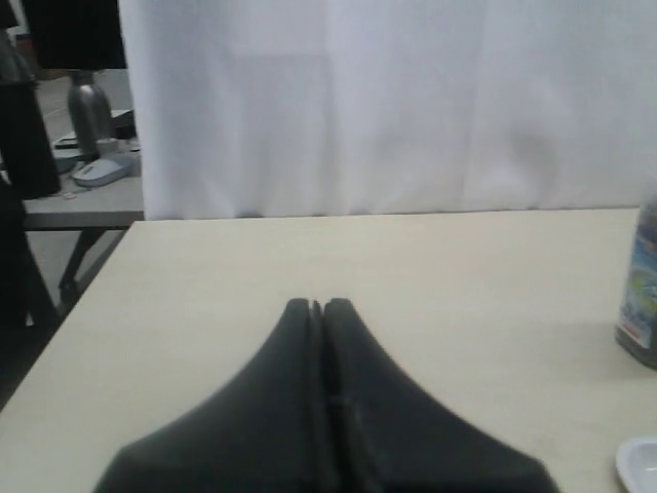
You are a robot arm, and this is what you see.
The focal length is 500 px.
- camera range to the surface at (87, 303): 533 millimeters
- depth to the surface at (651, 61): 632 millimeters
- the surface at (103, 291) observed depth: 554 millimeters
